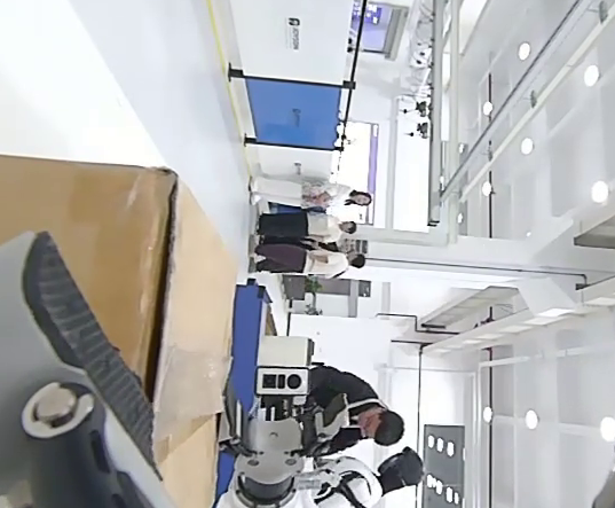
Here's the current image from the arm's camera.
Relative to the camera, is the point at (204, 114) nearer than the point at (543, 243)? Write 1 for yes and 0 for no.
1

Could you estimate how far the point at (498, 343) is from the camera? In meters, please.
8.21 m.

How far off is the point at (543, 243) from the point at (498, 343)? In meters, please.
2.33 m.

